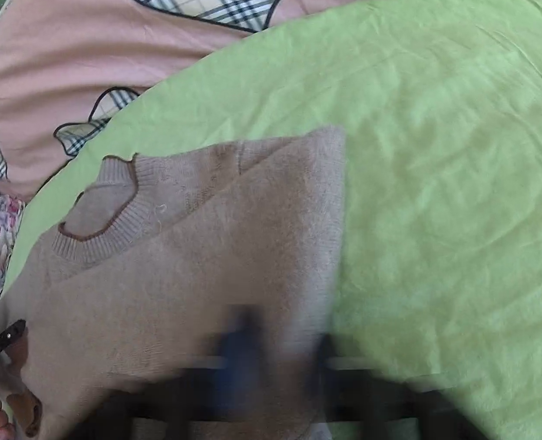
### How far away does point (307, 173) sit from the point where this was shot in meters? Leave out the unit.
0.140

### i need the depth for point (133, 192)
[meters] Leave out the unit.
0.221

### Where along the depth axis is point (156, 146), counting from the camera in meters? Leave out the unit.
0.262

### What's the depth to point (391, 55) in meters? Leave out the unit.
0.180

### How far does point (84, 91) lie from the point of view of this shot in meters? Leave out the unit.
0.297

